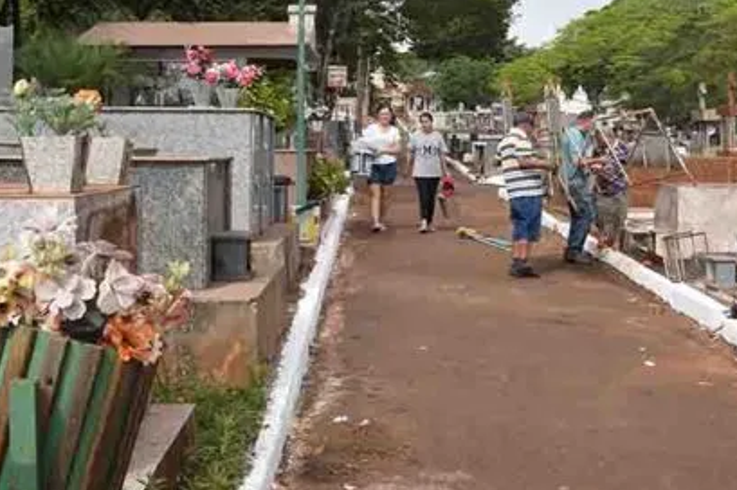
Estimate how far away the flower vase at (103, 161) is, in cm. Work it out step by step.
Edge pixels: (106, 135), (106, 186)
Physical size ≈ 22.5 cm
Apparent size = 186 − 135 = 51 px
Focal length ≈ 1300 px
Depth = focal length × physical size / apparent size = 1300 × 22.5 / 51 = 573.5 cm
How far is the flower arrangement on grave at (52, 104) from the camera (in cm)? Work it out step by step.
Edge pixels: (12, 108), (102, 107)
Physical size ≈ 37.6 cm
Apparent size = √((102 − 12)² + (108 − 107)²) = 90 px
Depth = focal length × physical size / apparent size = 1300 × 37.6 / 90 = 543.1 cm
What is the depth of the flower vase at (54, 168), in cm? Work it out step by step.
Edge pixels: (22, 157), (86, 157)
Physical size ≈ 23.5 cm
Apparent size = 86 − 22 = 64 px
Depth = focal length × physical size / apparent size = 1300 × 23.5 / 64 = 477.3 cm
